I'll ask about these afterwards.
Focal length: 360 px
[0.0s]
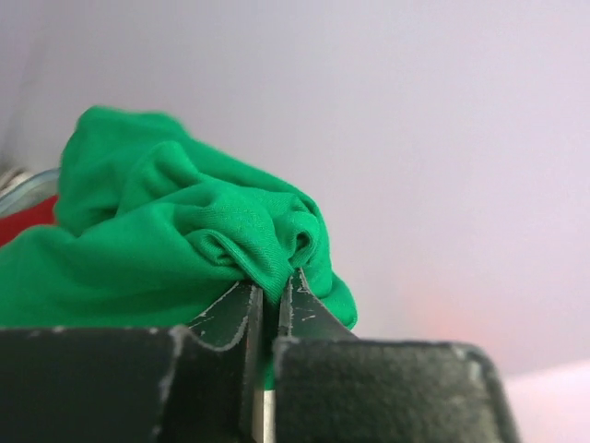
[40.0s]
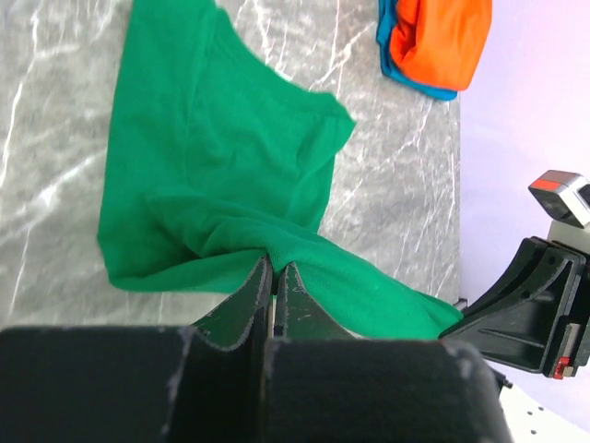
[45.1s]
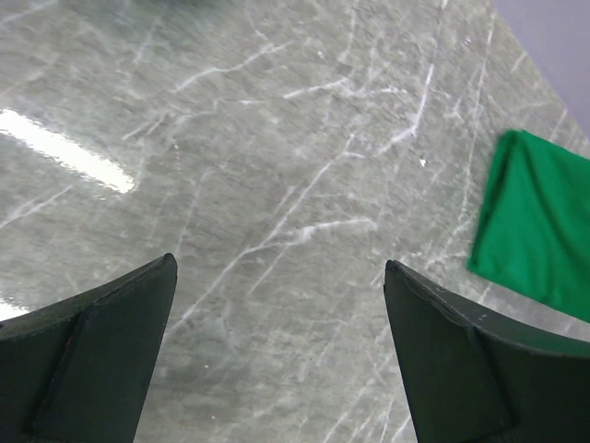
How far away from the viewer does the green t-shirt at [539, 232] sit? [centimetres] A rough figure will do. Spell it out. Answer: Fifty-three centimetres
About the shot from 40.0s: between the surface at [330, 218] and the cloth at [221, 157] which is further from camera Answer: The surface at [330, 218]
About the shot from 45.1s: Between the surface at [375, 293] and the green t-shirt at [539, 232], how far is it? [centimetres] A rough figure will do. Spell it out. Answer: Thirty-one centimetres
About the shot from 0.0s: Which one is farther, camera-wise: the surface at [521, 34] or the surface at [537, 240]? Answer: The surface at [537, 240]
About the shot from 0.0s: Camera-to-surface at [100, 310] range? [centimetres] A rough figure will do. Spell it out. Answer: Fifteen centimetres
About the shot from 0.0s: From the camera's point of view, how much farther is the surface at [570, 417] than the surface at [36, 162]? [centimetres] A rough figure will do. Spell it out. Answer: Twenty-seven centimetres
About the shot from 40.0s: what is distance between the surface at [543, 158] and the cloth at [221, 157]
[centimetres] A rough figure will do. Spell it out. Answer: Sixty-one centimetres
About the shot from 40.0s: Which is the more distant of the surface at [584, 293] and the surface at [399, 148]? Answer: The surface at [399, 148]
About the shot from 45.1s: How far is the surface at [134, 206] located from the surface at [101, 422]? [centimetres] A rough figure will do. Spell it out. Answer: Twenty centimetres
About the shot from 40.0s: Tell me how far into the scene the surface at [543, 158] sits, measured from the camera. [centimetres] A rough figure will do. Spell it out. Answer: Sixty-five centimetres
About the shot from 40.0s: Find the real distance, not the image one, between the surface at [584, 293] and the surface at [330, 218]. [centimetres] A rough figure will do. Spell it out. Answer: Twenty-six centimetres
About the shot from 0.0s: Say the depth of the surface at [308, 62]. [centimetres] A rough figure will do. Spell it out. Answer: Forty centimetres
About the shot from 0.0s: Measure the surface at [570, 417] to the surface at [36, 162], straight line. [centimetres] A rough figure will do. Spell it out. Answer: One hundred nineteen centimetres
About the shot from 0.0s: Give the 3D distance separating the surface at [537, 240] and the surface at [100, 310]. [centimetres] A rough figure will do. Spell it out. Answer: Sixty-two centimetres
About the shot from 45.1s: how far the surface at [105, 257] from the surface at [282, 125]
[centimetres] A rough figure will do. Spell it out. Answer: Nineteen centimetres
